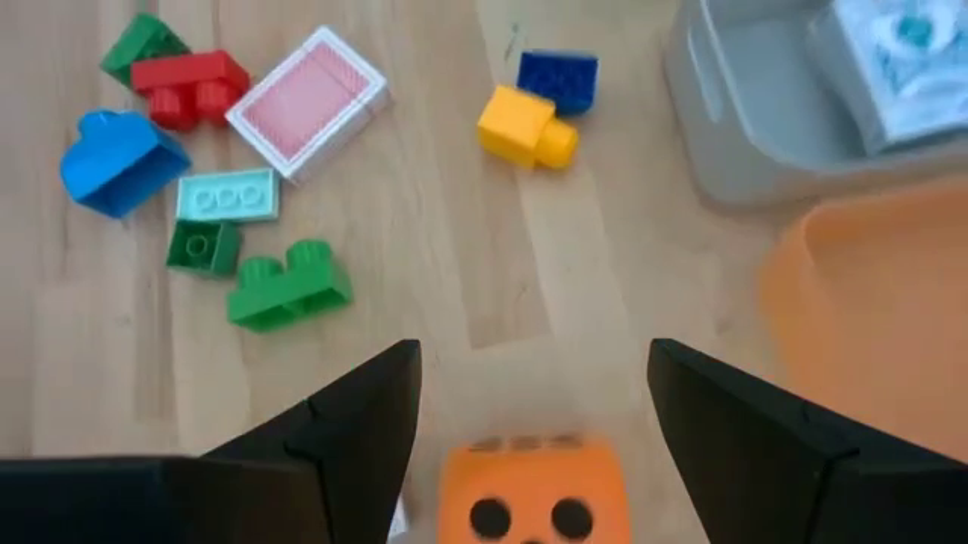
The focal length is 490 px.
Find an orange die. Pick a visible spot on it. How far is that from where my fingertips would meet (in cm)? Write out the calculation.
Where the fingertips would meet: at (533, 358), depth ≈ 10.9 cm
Orange die: at (533, 490), depth ≈ 19.5 cm
Ahead = object depth - fingertip depth = 19.5 - 10.9 = 8.6 cm
Right of the fingertips ≈ 0.8 cm
Down from the fingertips ≈ 6.8 cm
Straight-line distance = sqrt(ahead^2 + right^2 + down^2) = sqrt(8.6^2 + 0.8^2 + 6.8^2) = 11.0 cm
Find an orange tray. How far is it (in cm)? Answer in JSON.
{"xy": [865, 269], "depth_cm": 27.9}
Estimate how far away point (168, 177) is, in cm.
32.8
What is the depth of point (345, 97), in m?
0.313
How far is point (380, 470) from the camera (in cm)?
7.9
